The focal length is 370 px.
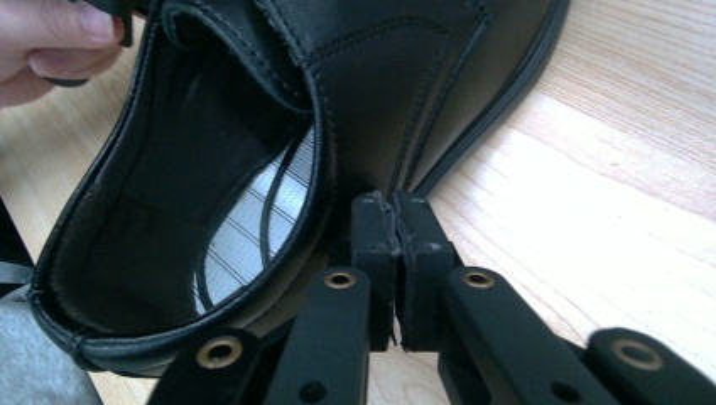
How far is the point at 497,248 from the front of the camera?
0.478 feet

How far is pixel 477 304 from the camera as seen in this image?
63 mm

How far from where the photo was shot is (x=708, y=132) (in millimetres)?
131

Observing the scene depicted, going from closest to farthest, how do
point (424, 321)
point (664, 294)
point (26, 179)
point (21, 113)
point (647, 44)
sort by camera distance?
point (424, 321) < point (664, 294) < point (647, 44) < point (26, 179) < point (21, 113)

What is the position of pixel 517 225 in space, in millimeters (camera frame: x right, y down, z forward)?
(64, 9, 145)

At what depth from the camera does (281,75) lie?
0.286ft

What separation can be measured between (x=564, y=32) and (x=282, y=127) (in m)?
0.133

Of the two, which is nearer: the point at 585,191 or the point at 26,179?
the point at 585,191

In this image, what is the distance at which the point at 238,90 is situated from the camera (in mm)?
158

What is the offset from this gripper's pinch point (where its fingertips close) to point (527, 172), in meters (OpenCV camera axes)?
(0.061, -0.018, 0.037)

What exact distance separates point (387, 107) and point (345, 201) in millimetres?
27

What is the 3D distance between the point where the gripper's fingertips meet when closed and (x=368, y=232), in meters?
0.031

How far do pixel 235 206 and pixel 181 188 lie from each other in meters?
0.028

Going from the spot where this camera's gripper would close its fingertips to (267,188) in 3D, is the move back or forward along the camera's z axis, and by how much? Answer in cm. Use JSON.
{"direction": "forward", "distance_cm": 6.9}

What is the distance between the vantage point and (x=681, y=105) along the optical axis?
0.136m

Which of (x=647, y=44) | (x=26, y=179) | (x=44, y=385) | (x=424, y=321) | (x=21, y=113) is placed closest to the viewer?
(x=424, y=321)

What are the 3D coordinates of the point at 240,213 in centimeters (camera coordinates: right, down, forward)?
(-5.8, 0.6, 18.4)

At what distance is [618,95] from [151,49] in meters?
0.173

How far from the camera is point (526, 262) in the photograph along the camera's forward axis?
14.1 cm

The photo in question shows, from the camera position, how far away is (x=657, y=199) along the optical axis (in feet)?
0.430

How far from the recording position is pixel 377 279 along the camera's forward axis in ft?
0.253

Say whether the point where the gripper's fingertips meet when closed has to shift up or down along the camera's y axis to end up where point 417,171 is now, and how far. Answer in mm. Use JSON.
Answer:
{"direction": "up", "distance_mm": 18}

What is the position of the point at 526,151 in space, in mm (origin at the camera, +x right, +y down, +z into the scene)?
(70, -21, 152)

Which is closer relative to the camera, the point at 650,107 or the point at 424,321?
the point at 424,321

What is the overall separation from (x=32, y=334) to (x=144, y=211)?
0.156 m

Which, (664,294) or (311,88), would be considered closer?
(311,88)

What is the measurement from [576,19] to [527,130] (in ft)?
0.181
